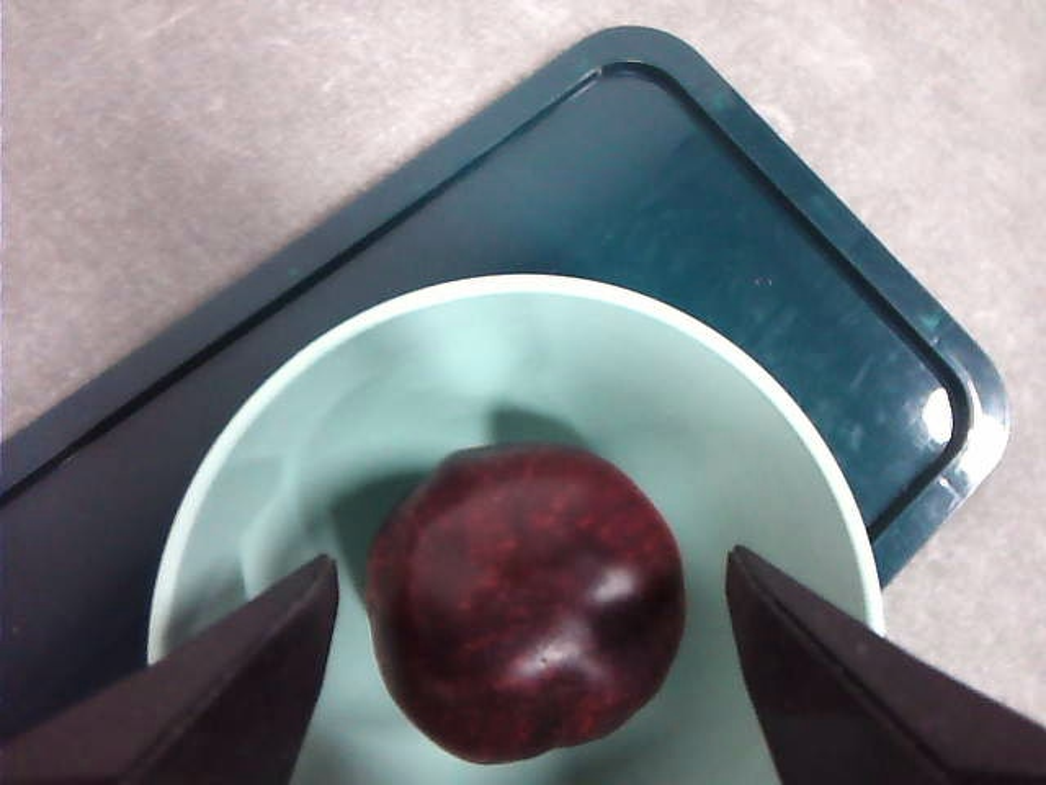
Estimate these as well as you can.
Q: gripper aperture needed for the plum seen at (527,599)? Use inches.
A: Roughly 2.2 inches
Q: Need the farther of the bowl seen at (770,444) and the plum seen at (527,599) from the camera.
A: The bowl
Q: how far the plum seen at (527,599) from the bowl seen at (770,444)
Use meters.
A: Roughly 0.057 meters
